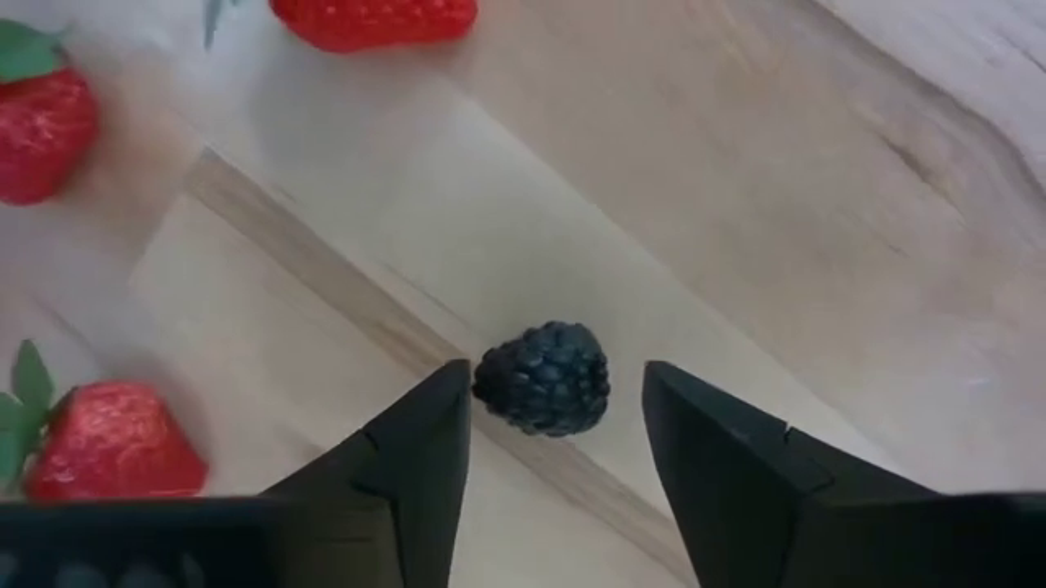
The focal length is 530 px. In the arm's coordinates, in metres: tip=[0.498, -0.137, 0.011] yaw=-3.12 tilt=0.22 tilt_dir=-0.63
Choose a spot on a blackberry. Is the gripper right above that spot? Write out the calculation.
Blackberry: at (543, 379)
Where the gripper would land: (572, 377)
Gap right in the picture ≈ -0.006 m
Gap up in the picture ≈ 0.000 m
Picture right, in the arm's axes = (cos(yaw), sin(yaw)) = (cos(-3.12), sin(-3.12)) = (-1.000, -0.022)
Picture up, in the arm's axes = (-sin(yaw), cos(yaw)) = (0.022, -1.000)
Move = gap right × picture right + gap up × picture up = -0.006 × (-1.000, -0.022) + 0.000 × (0.022, -1.000) = (0.006, 0.000) m
New position = tip + move = (0.498, -0.137) + (0.006, 0.000) = (0.504, -0.137) m
Length of the move = √(0.006² + 0.000²) = 0.006 m
Lined up (within 0.02 m)? 0.006 < 0.02, so yes
